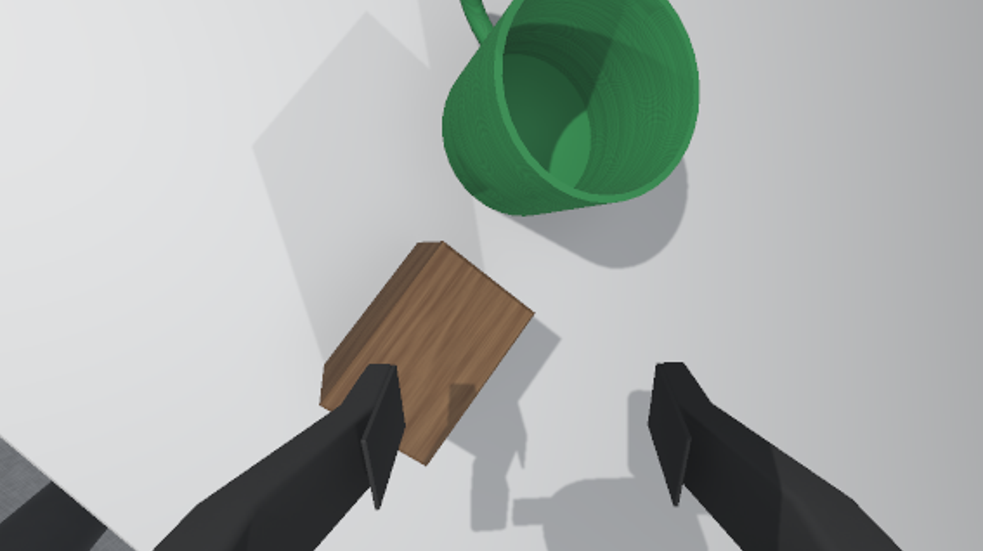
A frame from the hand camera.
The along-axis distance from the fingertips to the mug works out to 19.3 cm.
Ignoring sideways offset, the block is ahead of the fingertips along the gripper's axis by 5.8 cm.
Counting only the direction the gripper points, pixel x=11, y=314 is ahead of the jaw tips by 7.3 cm.
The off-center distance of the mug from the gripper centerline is 2.4 cm right.
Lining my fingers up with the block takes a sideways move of 3.8 cm left.
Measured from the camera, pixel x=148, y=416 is 22.7 cm away.
